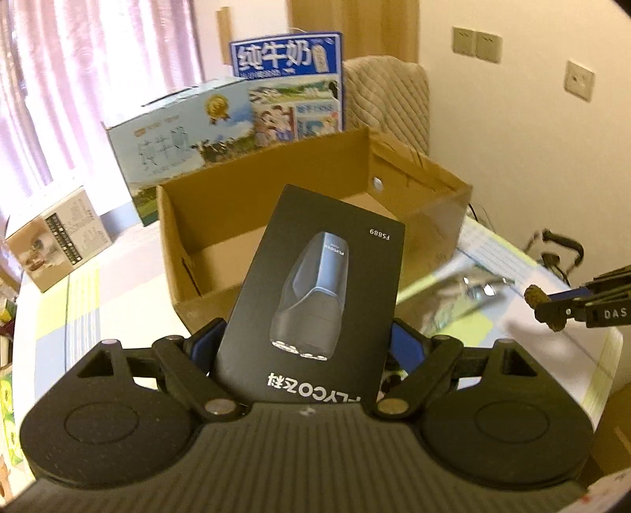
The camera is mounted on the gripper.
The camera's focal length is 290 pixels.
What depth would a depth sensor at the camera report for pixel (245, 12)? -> Approximately 645 millimetres
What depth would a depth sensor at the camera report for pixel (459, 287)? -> Approximately 277 millimetres
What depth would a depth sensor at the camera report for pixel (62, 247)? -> Approximately 378 millimetres
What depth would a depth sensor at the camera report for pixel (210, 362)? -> Approximately 116 millimetres
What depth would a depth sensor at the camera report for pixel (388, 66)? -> Approximately 712 millimetres
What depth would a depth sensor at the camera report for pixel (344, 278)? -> Approximately 140 millimetres
